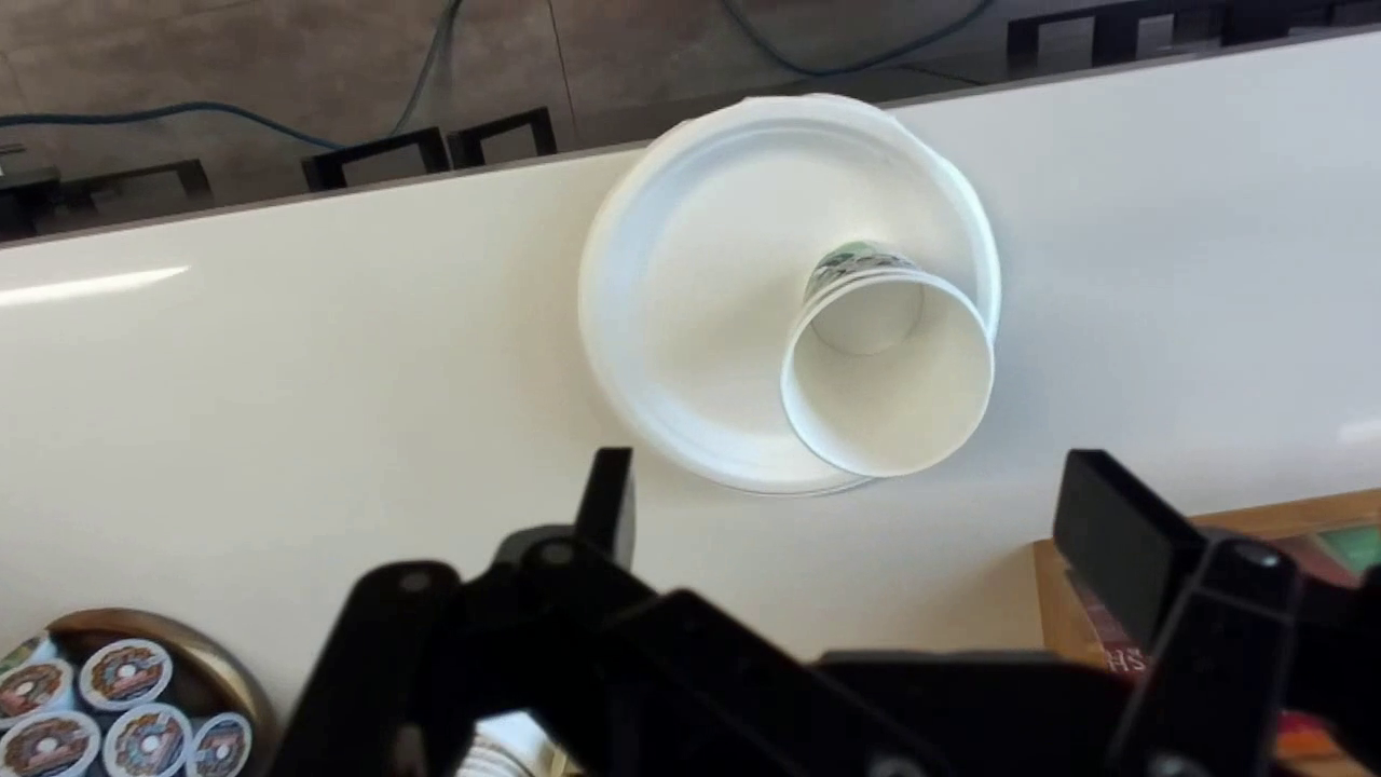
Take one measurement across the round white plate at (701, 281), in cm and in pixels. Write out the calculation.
True size ≈ 22.0 cm
Edge pixels: (645, 438), (914, 137)
Size in pixels = √((914 - 645)² + (438 - 137)²) = 404 px
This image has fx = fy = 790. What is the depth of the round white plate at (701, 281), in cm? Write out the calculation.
Distance = focal length · true size / size in pixels = 790 · 22.0 / 404 = 43.0 cm
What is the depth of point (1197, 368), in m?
0.436
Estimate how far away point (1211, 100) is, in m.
0.381
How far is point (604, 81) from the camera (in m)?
1.218
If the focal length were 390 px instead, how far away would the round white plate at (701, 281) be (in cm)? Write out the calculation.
Distance = focal length · true size / size in pixels = 390 · 22.0 / 404 = 21.2 cm
